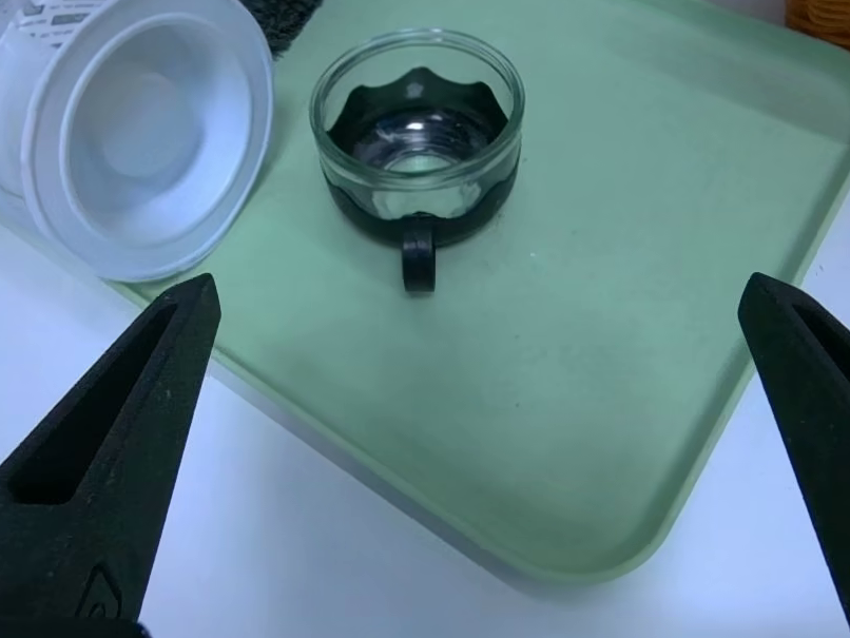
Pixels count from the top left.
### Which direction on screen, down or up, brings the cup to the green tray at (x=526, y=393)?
down

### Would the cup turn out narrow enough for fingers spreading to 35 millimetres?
No.

